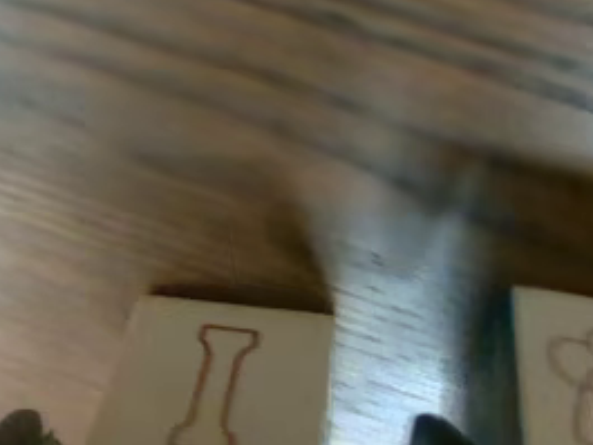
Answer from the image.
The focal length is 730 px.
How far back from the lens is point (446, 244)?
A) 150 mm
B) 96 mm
B)

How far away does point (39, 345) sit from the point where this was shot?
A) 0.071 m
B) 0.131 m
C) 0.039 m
B)

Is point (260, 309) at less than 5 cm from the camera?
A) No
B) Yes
A)

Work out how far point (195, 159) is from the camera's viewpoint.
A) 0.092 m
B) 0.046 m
A)

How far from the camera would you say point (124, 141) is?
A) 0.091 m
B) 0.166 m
A)

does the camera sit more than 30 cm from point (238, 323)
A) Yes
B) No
B)

